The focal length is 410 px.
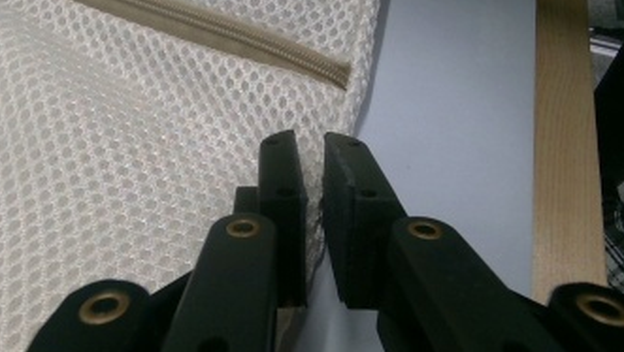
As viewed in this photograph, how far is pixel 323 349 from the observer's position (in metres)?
0.094

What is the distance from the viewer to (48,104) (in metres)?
0.114

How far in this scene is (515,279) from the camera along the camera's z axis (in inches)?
4.73

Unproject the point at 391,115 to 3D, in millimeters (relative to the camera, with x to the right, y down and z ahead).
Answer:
(25, -19, 133)

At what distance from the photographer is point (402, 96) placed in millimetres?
140

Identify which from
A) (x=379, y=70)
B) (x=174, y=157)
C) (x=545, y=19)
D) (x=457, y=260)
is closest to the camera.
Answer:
(x=457, y=260)

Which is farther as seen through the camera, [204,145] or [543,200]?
[543,200]

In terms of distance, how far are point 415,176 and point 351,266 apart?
0.055 m

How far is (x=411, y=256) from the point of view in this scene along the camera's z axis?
0.067 m

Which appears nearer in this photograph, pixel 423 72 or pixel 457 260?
pixel 457 260

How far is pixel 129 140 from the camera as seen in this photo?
0.111 m

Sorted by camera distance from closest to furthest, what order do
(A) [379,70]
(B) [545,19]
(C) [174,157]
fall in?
(C) [174,157] → (A) [379,70] → (B) [545,19]

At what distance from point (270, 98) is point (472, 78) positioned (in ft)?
0.259

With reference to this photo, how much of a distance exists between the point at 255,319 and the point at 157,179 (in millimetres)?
62

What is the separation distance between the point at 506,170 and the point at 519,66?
4.7cm

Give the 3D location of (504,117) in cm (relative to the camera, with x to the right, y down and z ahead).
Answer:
(6.6, -2.0, 14.6)

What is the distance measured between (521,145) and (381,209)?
87 mm

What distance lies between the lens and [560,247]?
13.6cm

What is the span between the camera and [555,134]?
0.155 m

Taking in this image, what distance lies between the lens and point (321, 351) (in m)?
0.094

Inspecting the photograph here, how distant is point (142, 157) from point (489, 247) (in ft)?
0.338

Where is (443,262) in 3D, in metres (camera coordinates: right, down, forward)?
(0.021, 0.014, 0.067)

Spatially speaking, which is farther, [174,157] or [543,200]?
[543,200]
